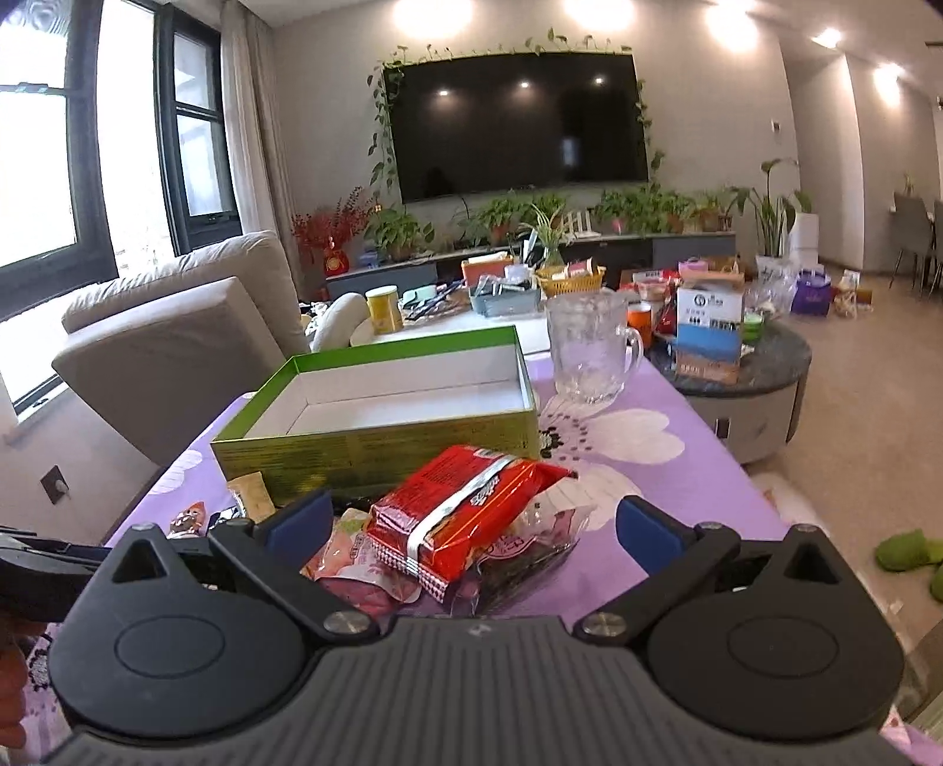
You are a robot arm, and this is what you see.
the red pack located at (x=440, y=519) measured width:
9.0 centimetres
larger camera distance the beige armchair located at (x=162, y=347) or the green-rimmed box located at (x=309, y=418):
the beige armchair
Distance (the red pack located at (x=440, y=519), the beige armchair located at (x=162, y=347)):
72.2 centimetres
